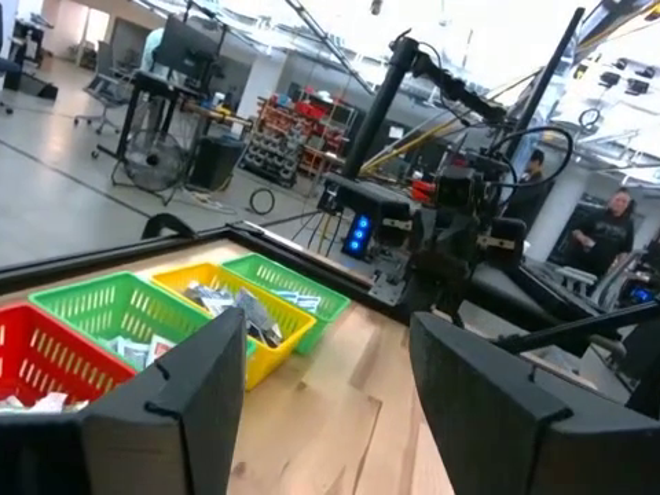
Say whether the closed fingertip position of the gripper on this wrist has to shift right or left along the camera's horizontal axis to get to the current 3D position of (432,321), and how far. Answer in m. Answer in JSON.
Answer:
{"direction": "right", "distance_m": 0.022}

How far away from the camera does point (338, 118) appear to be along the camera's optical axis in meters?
3.904

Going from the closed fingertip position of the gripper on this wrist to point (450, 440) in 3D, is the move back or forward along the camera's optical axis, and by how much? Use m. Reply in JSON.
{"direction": "back", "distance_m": 0.024}

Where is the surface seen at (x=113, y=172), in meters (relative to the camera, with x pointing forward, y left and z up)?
(3.202, 1.622, 0.561)

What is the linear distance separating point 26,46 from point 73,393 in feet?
15.449

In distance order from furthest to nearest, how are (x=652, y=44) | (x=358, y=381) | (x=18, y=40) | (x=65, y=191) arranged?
(x=18, y=40) → (x=652, y=44) → (x=65, y=191) → (x=358, y=381)

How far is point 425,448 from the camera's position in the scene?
0.362 metres

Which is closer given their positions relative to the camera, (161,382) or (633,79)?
(161,382)

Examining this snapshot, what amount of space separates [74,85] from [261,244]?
4527mm

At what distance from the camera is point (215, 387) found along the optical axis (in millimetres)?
73

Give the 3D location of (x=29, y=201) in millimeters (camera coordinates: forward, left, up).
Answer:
(2426, 1740, 267)

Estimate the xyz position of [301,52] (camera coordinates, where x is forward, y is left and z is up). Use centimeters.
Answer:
(384.2, 25.0, 168.0)

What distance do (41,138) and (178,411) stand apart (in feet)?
13.694

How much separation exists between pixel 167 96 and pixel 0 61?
164.5 centimetres

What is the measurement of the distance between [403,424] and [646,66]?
3.933 metres

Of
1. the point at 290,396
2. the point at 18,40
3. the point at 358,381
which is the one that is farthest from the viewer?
the point at 18,40

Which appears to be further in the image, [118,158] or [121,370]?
[118,158]

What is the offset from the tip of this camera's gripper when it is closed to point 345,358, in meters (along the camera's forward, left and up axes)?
(0.340, -0.014, -0.091)

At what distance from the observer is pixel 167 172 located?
337.7 cm

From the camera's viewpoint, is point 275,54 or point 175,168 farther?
point 275,54

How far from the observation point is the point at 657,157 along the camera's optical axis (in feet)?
11.374

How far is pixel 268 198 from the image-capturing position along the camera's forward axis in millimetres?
3867

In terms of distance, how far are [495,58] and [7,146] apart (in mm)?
3708

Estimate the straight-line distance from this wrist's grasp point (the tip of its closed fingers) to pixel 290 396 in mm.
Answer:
278

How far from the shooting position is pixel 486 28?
135.49 inches

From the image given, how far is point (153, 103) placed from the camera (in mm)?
3248

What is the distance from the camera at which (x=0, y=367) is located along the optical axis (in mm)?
291
